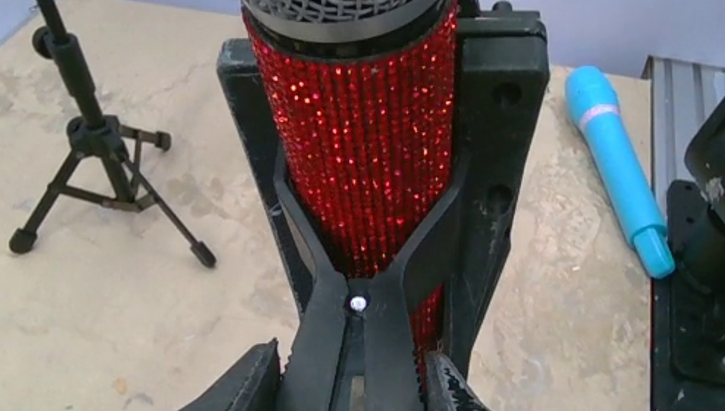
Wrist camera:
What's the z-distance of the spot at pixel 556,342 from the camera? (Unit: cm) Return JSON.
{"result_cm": 44.5}
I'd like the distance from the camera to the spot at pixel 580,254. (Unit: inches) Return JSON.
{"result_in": 19.8}
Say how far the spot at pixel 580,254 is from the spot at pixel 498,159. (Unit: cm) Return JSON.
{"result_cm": 35.9}
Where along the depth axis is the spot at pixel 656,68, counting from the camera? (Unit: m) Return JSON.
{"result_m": 0.678}
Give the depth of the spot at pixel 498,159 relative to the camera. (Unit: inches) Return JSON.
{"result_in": 6.9}
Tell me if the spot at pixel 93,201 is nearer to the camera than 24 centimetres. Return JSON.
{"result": false}
